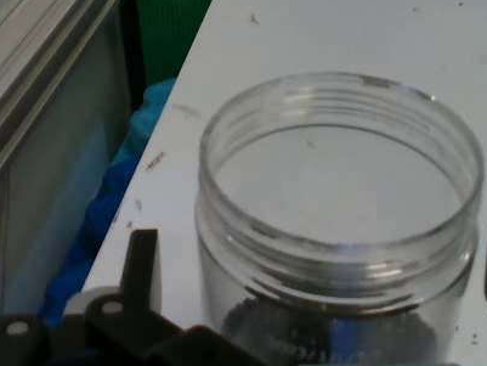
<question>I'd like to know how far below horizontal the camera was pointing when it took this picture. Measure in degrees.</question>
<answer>About 42 deg</answer>
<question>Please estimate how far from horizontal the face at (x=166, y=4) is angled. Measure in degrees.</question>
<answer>About 90 deg</answer>
